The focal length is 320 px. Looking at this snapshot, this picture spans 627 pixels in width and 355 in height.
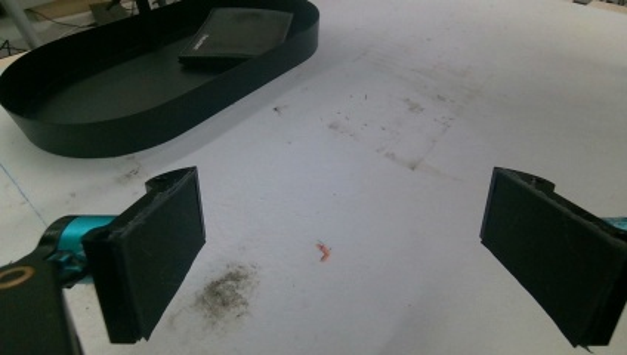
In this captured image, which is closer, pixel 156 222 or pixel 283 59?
pixel 156 222

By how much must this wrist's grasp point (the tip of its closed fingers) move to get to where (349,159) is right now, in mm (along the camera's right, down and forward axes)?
(16, -21, 117)

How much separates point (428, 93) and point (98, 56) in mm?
317

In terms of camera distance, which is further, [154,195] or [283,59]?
[283,59]

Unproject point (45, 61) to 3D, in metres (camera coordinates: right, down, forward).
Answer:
(-0.231, -0.100, 0.273)

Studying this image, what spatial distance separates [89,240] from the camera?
61 millimetres

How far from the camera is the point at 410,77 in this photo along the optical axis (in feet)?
1.050

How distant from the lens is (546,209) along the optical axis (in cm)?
7.6

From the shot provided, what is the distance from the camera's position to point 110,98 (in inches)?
10.89

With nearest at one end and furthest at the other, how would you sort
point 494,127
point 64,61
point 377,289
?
1. point 377,289
2. point 494,127
3. point 64,61

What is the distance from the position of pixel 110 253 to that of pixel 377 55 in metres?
0.345

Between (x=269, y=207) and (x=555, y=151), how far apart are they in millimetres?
220

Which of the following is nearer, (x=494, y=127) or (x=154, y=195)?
(x=154, y=195)

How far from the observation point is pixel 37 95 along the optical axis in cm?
27.1

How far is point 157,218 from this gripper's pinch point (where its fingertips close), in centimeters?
6.0

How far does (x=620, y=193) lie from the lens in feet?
0.704

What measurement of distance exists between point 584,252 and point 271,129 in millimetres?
214

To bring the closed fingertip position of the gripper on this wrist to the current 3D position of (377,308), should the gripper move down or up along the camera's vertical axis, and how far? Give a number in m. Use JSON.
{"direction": "down", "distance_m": 0.056}

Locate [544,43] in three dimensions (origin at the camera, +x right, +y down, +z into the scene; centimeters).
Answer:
(28.5, -16.5, 39.2)

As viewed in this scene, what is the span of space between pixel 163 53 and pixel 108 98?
87 mm

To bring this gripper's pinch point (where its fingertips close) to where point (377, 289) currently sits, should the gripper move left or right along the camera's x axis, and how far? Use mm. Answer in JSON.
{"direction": "right", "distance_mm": 23}

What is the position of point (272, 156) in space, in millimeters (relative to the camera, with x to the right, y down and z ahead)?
(-29, -16, 231)

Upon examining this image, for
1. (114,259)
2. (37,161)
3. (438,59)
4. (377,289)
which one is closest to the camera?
(114,259)

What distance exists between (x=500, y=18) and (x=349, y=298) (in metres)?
0.479

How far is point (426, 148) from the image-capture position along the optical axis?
241 millimetres

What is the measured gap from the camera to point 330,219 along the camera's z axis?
0.192 meters

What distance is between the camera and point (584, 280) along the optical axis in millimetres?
66
